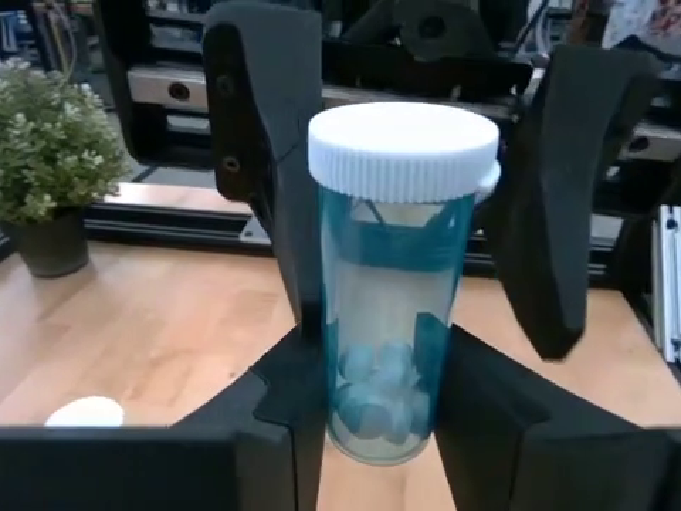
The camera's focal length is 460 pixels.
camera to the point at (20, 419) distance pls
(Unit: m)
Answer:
0.350 m.
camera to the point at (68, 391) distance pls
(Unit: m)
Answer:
0.376 m.
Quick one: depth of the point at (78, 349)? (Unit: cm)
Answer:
41.8 cm.
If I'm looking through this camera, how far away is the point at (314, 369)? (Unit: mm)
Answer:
78 mm.
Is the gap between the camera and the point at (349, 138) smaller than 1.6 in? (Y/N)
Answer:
N.
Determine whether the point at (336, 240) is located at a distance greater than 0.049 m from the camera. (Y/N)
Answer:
Y.
